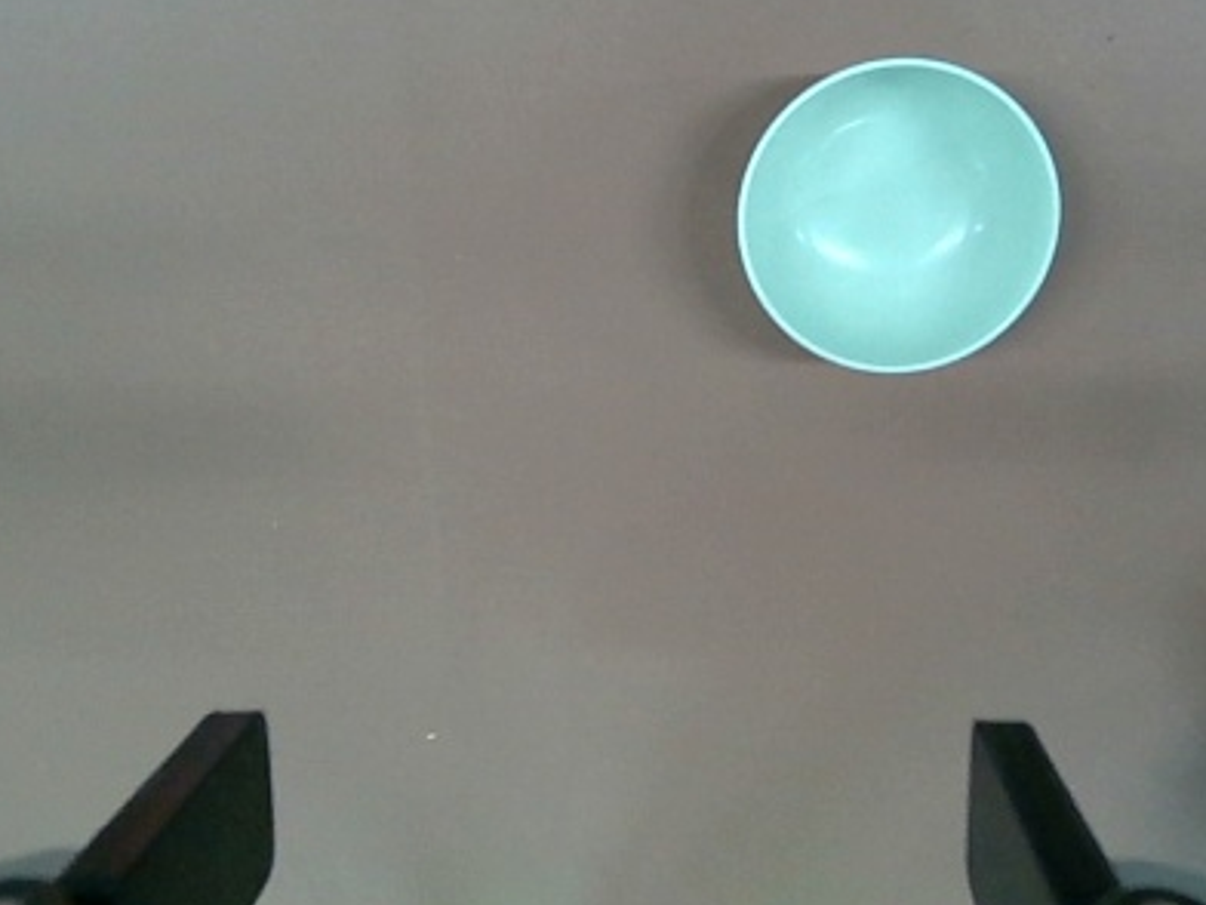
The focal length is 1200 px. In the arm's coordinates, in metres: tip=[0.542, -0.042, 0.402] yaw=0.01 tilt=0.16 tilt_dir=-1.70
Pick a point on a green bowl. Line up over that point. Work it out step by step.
Green bowl: at (896, 213)
Spot straight below the gripper: (695, 206)
Gap right in the image: about 0.092 m
Gap up in the image: about -0.004 m
Image right, in the arm's axes = (cos(yaw), sin(yaw)) = (cos(0.01), sin(0.01)) = (1.000, 0.010)
Image up, in the arm's axes = (-sin(yaw), cos(yaw)) = (-0.010, 1.000)
Move = gap right * image right + gap up * image up = 0.092 * (1.000, 0.010) + (-0.004) * (-0.010, 1.000) = (0.092, -0.003) m
Goal = tip + move = (0.542, -0.042) + (0.092, -0.003) = (0.634, -0.045) m
Distance to move = sqrt(0.092^2 + (-0.003)^2) = 0.092 m
Lined up before moving (within 0.02 m)? 0.092 >= 0.02, so no
